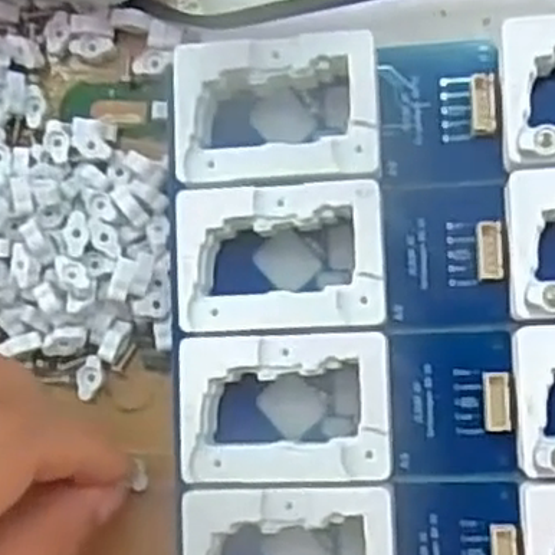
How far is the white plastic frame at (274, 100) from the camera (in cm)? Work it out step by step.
Endpoints: (173, 108), (377, 108)
True span ≈ 5.8 cm
Span in pixels = 377 - 173 = 204 px
Focal length ≈ 950 px
Distance = focal length · true span / span in pixels = 950 · 5.8 / 204 = 27.0 cm
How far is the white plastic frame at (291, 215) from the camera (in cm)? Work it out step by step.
Endpoints: (175, 257), (384, 257)
True span ≈ 5.8 cm
Span in pixels = 384 - 175 = 209 px
Distance = focal length · true span / span in pixels = 950 · 5.8 / 209 = 26.4 cm
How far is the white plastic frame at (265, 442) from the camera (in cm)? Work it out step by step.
Endpoints: (178, 407), (390, 407)
True span ≈ 5.8 cm
Span in pixels = 390 - 178 = 212 px
Distance = focal length · true span / span in pixels = 950 · 5.8 / 212 = 26.0 cm
